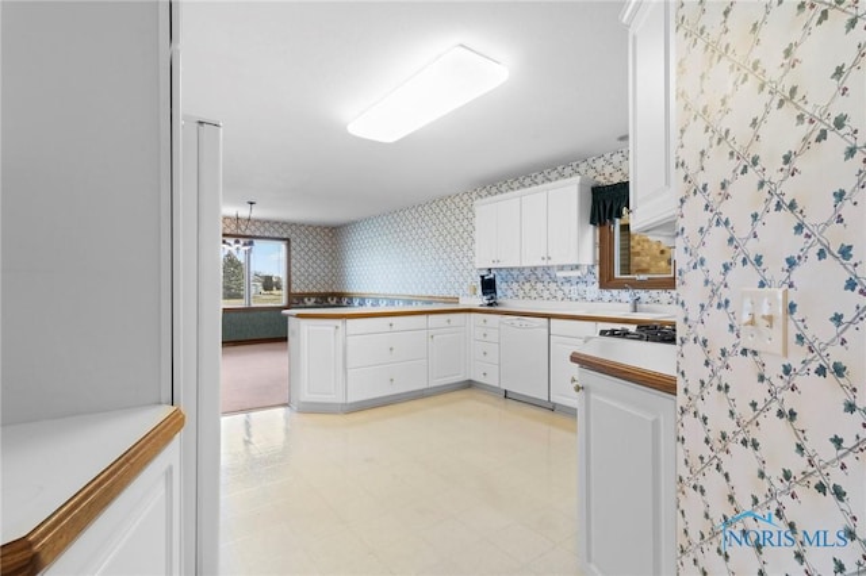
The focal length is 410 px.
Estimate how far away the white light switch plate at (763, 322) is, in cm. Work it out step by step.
Opposite edges: (765, 287), (765, 353)
Physical size: about 11.9 cm
Apparent size = 353 - 287 = 66 px
Distance from the camera = focal length * physical size / apparent size = 410 * 11.9 / 66 = 73.9 cm
